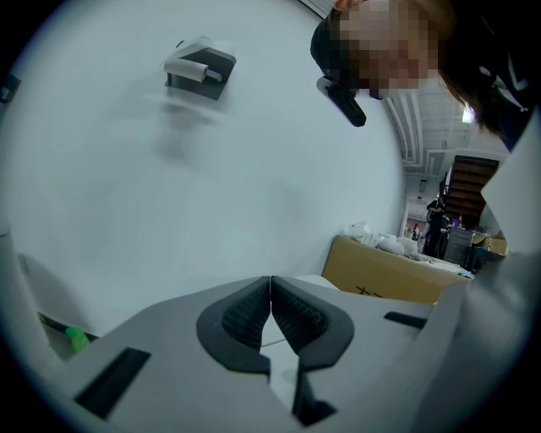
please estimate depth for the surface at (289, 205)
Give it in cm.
Roughly 50.0 centimetres
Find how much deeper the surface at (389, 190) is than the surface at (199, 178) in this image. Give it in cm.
Roughly 90.9 centimetres
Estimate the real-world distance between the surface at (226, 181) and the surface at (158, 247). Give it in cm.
Roughly 28.5 centimetres
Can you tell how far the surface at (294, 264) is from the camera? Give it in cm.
Roughly 58.1 centimetres
